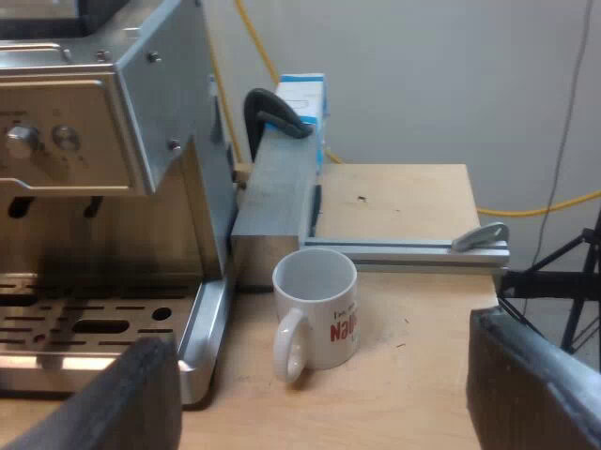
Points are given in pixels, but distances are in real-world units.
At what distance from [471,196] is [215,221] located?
403 millimetres

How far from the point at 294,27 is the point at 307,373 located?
0.911 metres

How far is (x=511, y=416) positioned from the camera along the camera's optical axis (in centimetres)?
9.6

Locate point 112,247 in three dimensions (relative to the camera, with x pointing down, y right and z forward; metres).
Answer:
(0.012, -0.206, 0.605)

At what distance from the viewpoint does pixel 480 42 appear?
1235 mm

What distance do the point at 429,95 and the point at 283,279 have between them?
0.889 m

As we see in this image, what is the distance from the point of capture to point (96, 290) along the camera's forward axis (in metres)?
0.608

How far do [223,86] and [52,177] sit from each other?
981 millimetres

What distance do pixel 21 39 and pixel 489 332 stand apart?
43.9cm

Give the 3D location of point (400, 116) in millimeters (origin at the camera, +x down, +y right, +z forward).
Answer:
(-281, 216, 1358)

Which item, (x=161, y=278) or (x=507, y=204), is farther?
(x=507, y=204)

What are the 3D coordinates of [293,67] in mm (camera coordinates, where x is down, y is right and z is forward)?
(-386, -36, 1315)

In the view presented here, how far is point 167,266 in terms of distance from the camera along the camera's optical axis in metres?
0.616

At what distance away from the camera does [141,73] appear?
0.415 m

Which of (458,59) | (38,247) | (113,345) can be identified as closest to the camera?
(113,345)

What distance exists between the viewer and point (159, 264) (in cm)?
61.5

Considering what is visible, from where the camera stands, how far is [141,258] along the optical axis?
61.1 cm

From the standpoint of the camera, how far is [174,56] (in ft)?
1.609

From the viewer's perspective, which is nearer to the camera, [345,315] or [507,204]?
[345,315]

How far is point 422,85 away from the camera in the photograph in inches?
51.52

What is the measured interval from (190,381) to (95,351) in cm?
9.5

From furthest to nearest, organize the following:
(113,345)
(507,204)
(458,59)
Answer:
(507,204), (458,59), (113,345)

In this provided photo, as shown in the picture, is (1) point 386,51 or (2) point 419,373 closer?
(2) point 419,373
